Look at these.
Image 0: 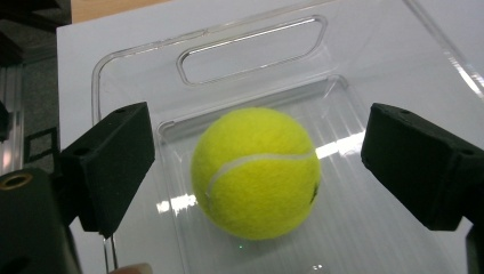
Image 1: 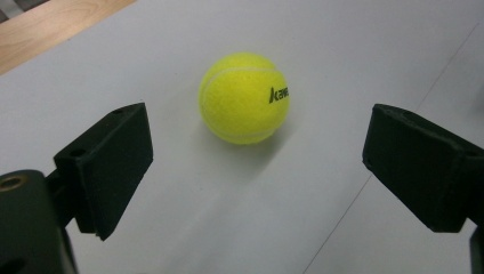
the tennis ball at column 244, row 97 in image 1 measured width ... 6 cm
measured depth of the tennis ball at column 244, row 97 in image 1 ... 15 cm
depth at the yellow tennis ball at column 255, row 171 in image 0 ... 10 cm
